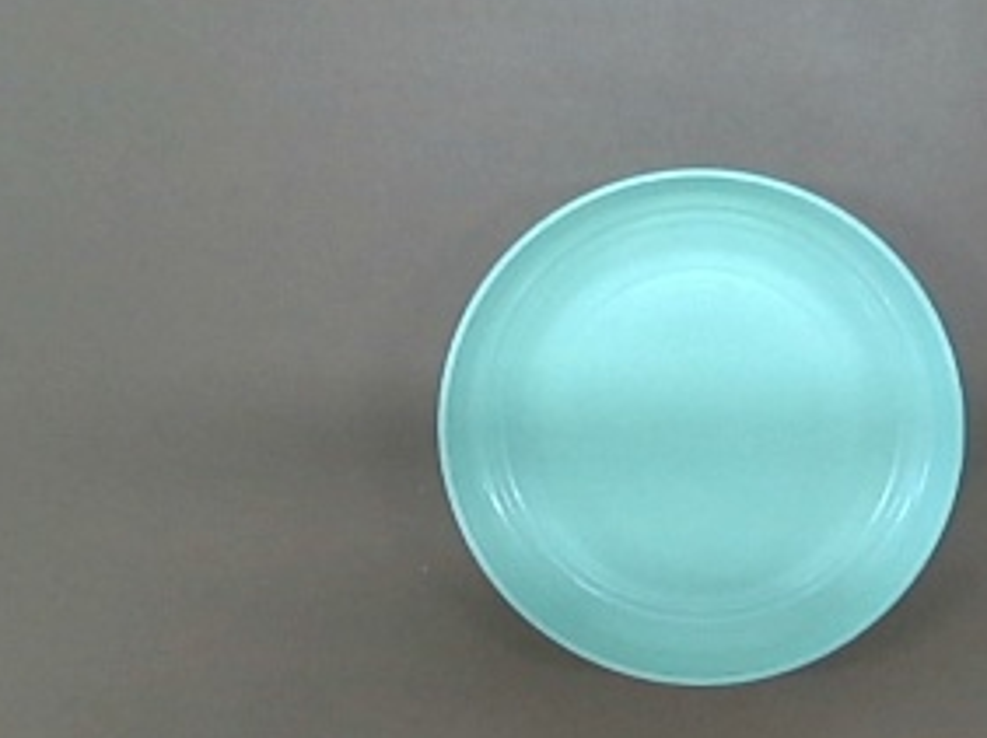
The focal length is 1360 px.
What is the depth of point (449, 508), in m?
0.544
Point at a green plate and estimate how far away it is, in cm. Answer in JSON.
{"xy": [698, 393], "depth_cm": 52.9}
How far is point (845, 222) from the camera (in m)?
0.500
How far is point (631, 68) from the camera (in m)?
0.521
